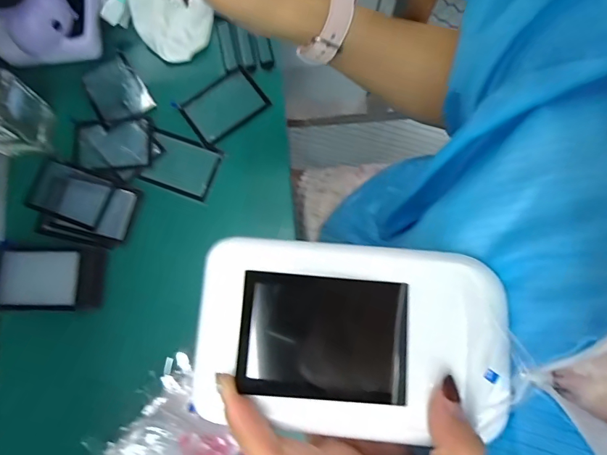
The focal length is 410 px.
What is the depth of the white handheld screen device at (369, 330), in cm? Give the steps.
Edges: (197, 328), (510, 356)
Physical span ~ 15.6 cm
Apparent span = sqrt((510 - 197)**2 + (356 - 328)**2) = 314 px
Depth = focal length * physical span / apparent span = 410 * 15.6 / 314 = 20.4 cm
